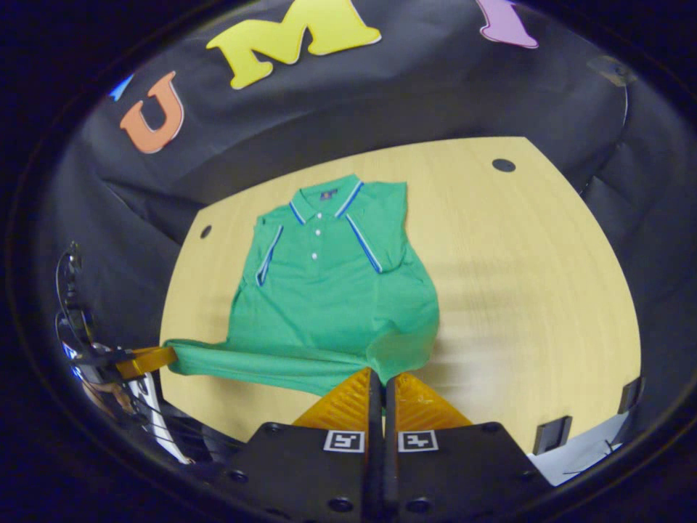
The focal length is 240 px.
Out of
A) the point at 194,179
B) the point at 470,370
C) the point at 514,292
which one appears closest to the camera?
the point at 470,370

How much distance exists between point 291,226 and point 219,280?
21.8 centimetres

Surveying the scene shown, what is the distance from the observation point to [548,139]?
1.240 ft

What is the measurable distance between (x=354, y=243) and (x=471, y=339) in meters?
0.26

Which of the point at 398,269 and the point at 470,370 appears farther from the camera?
the point at 398,269

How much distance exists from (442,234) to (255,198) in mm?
523

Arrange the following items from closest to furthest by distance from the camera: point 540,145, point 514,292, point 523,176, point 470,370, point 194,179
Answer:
point 470,370, point 514,292, point 523,176, point 540,145, point 194,179

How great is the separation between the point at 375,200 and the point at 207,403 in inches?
23.30

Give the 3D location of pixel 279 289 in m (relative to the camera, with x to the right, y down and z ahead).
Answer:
(-0.123, 0.054, 0.395)

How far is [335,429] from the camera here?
7.1 cm

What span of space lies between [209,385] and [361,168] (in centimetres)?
64.5

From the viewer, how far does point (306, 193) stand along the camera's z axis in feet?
1.76

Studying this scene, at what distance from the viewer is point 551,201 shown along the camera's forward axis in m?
0.31

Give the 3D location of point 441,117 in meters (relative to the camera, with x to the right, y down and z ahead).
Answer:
(0.209, -0.401, 0.428)

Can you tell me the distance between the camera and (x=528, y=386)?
187 mm

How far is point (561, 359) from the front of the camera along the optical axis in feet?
0.60

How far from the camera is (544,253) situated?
27.0 cm

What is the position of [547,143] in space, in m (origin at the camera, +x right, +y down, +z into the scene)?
(0.546, -0.398, 0.391)

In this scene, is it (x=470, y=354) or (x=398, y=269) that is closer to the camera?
(x=470, y=354)

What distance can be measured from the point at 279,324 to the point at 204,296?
25.8 centimetres

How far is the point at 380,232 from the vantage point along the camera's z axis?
0.40 metres

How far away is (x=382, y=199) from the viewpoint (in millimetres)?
445
